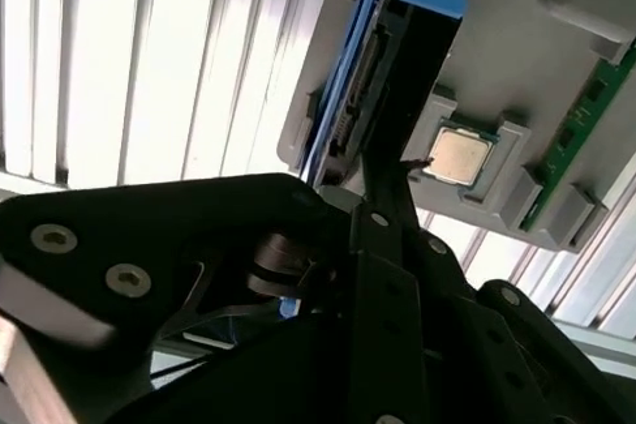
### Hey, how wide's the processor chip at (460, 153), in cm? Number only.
3.2

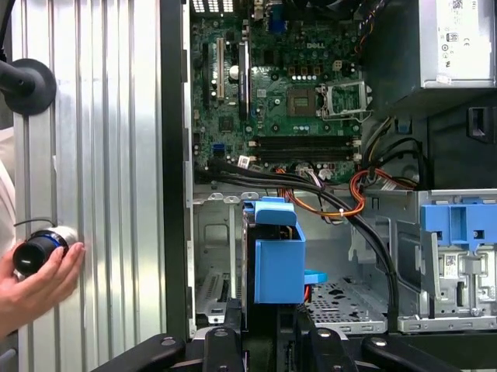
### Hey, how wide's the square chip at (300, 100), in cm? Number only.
4.1

